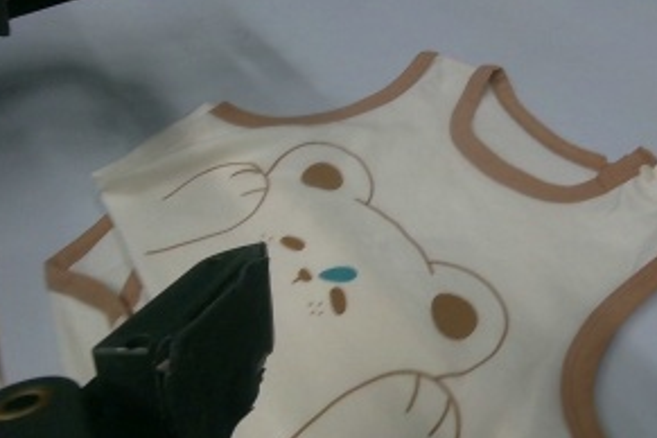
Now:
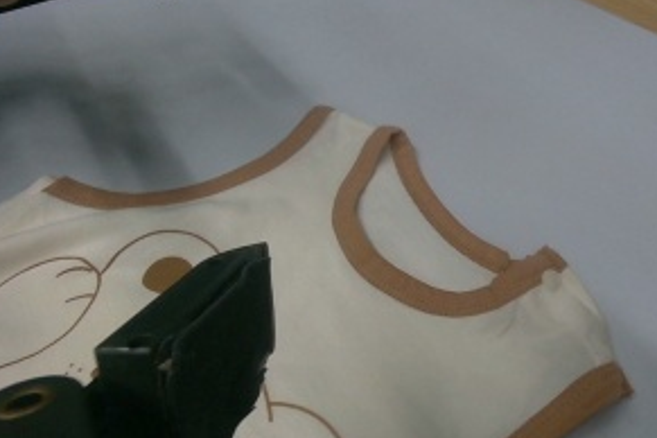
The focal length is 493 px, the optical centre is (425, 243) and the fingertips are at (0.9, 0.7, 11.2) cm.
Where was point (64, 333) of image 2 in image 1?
[247, 216]
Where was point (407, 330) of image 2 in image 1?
[529, 212]
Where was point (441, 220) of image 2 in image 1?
[542, 135]
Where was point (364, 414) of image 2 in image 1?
[505, 268]
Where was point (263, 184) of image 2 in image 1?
[387, 110]
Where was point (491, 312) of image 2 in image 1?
[599, 197]
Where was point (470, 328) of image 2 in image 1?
[583, 209]
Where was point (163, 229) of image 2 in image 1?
[312, 141]
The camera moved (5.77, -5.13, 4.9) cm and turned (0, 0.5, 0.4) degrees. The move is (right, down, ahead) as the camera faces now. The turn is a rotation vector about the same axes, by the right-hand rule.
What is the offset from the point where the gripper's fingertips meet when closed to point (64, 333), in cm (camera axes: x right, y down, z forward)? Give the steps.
In image 1: (247, 216)
Lens distortion: small
Without the rotation = (247, 216) rotated by (0, -0.5, -0.4) degrees = (242, 217)
Parallax in x = 242 - 64 = 178 px
Pixels from centre = 242 - 425 = -183 px
Depth = (focal length × move right - pixels from centre × move ahead) / parallax = (493 × 5.77 - (-183) × 4.9) / 178 = (2844.61 - (-896.7)) / 178 = 3741.31 / 178 = 21.0 cm
Right of the camera ≈ -15.6 cm
Down from the camera ≈ 3.9 cm
Offset = (right, down, depth) - fingertips = (-15.6, 3.9, 21.0) - (0.9, 0.7, 11.2) = (-16.5, 3.2, 9.8) cm
Between the fingers? no
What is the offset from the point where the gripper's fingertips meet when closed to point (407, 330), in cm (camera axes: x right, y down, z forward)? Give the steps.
In image 1: (529, 212)
Lens distortion: small
Without the rotation = (529, 212) rotated by (0, -0.5, -0.4) degrees = (524, 211)
Parallax in y = 211 - 330 = -119 px
Pixels from centre = 211 - 243 = -32 px
Depth = (focal length × move down - pixels from centre × move ahead) / parallax = (493 × (-5.13) - (-32) × 4.9) / (-119) = (-2529.09 - (-156.8)) / (-119) = -2372.29 / (-119) = 19.9 cm
Right of the camera = (x - centre x) × depth / focal length = (407 - 425) × 19.9 / 493 = -0.7 cm
Down from the camera = (y - centre y) × depth / focal length = (330 - 243) × 19.9 / 493 = 3.5 cm
Offset = (right, down, depth) - fingertips = (-0.7, 3.5, 19.9) - (0.9, 0.7, 11.2) = (-1.6, 2.8, 8.7) cm
Between the fingers? no
